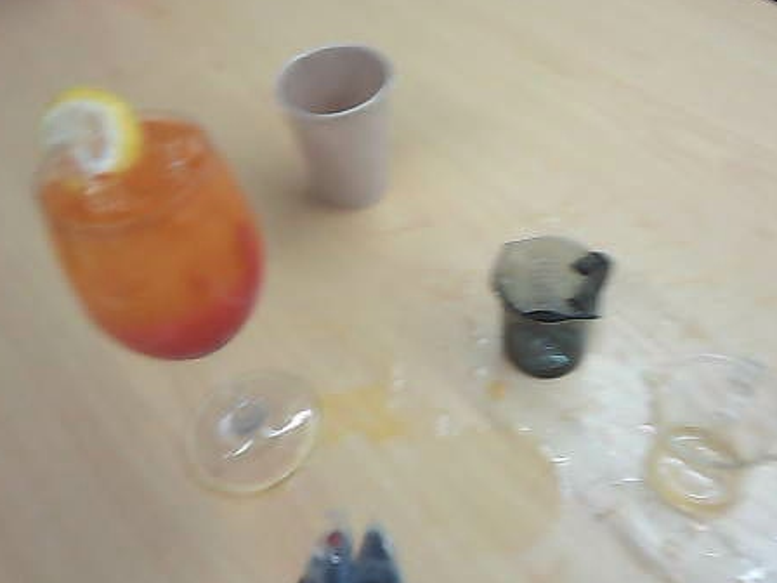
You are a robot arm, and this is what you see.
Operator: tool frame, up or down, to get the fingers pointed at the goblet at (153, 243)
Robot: Down
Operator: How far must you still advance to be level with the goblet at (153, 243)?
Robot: 0.177 m
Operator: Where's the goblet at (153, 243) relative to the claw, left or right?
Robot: Left
